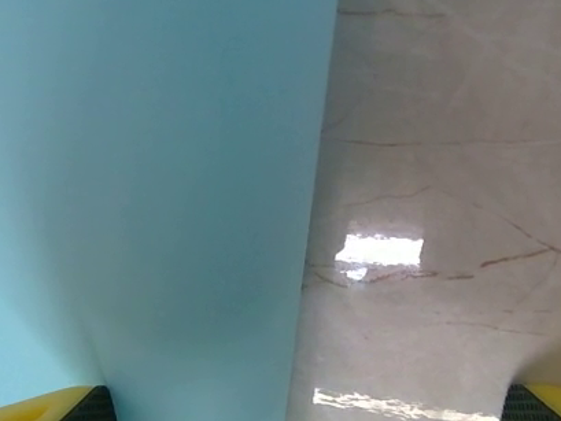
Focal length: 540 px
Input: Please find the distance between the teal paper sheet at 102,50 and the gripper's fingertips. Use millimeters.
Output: About 66 millimeters straight-line.
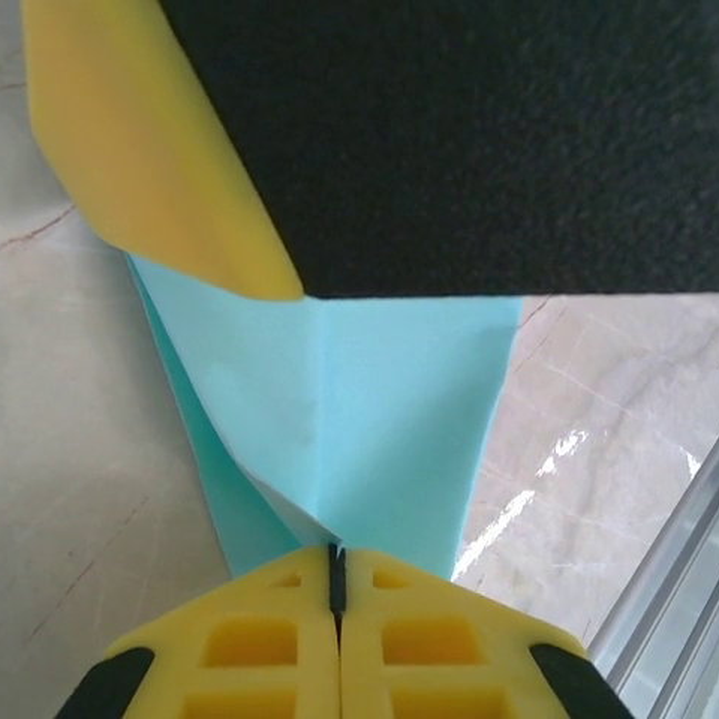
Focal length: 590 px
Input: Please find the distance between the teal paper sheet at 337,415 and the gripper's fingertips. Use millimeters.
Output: About 30 millimeters straight-line.
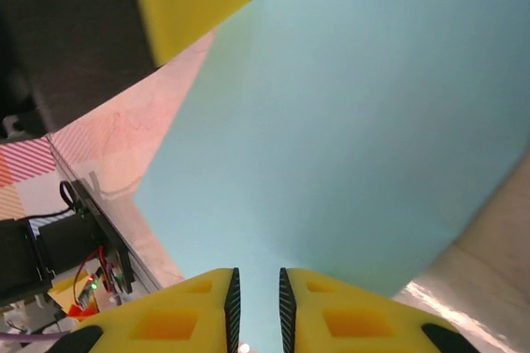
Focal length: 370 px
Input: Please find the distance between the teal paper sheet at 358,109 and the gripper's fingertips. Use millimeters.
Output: About 51 millimeters straight-line.
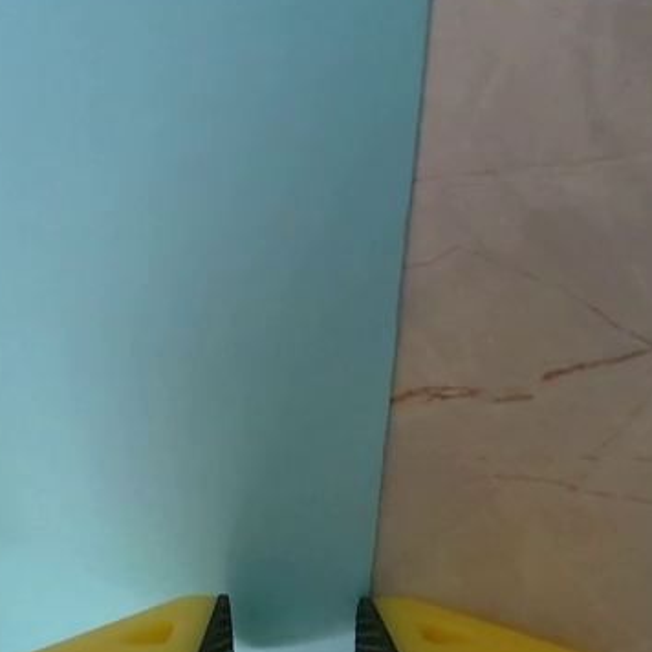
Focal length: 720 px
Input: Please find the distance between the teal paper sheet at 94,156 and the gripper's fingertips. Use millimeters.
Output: About 64 millimeters straight-line.
